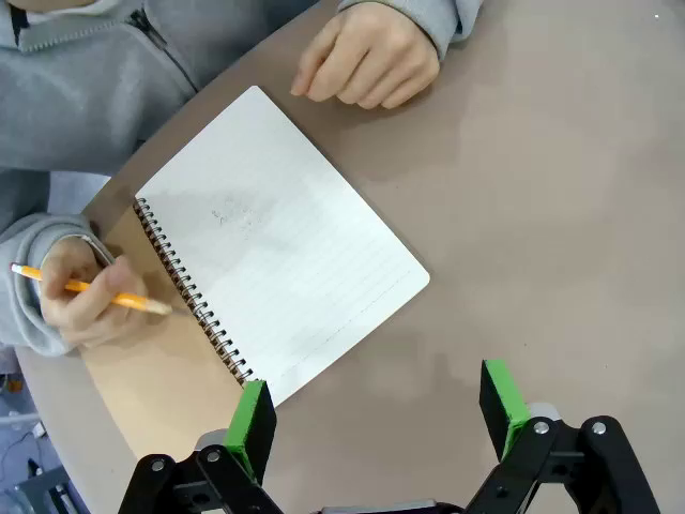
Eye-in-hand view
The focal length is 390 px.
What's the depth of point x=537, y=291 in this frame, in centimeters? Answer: About 22.5 cm
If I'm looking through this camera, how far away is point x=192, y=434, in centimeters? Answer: About 25.9 cm
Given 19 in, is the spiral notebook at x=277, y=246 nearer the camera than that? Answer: Yes
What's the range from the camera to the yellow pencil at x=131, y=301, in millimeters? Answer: About 229 mm
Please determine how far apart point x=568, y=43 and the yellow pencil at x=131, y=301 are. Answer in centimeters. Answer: About 38.2 cm
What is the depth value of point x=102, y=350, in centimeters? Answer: About 28.8 cm
